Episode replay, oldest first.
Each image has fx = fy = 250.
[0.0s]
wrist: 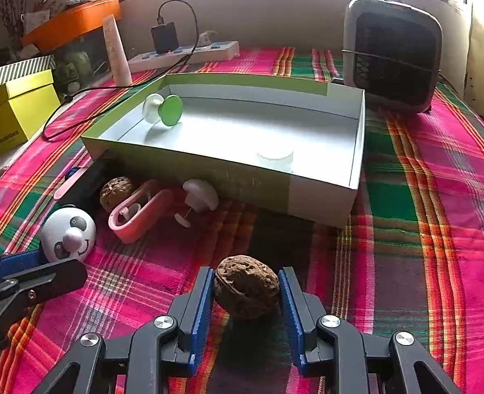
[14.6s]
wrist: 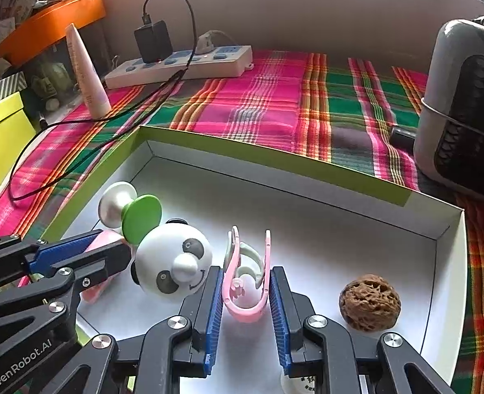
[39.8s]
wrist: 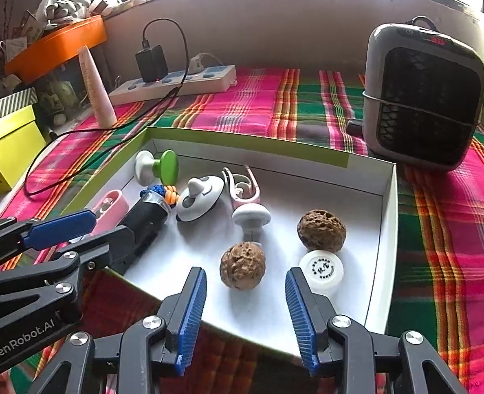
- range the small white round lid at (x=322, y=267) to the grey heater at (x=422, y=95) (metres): 0.17
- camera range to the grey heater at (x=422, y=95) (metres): 0.16
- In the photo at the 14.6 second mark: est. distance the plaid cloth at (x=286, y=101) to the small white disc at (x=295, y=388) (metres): 0.26
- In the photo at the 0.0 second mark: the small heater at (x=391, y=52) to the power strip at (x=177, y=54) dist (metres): 0.39
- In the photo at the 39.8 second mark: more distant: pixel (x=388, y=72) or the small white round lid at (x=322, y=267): pixel (x=388, y=72)
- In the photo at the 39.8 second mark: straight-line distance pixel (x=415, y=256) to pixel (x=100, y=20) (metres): 0.71
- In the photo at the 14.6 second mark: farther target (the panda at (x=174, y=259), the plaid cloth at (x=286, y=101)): plaid cloth
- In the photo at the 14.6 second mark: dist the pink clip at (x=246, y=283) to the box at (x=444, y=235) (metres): 0.13
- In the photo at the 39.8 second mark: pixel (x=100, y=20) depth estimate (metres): 0.42
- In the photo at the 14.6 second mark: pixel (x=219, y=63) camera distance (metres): 0.30
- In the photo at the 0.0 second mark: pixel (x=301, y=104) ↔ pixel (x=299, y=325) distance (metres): 0.23
